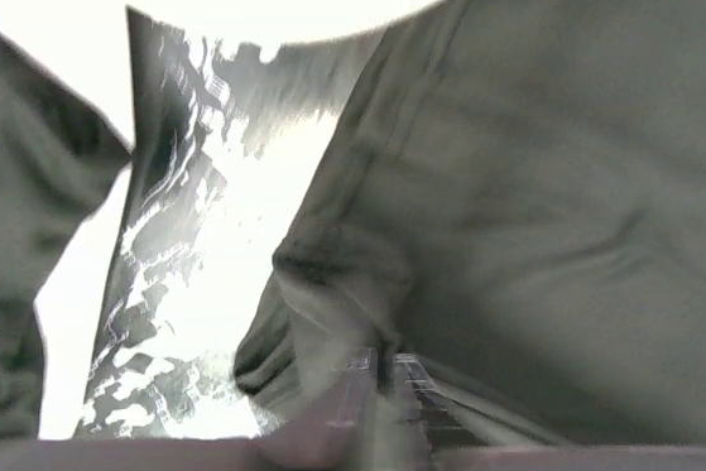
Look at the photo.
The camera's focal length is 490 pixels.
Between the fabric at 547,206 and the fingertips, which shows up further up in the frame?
the fabric at 547,206

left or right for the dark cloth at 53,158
left

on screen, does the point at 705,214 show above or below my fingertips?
above

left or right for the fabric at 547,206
right

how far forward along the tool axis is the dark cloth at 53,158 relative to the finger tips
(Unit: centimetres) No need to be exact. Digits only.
5

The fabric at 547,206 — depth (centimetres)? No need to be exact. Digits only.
19

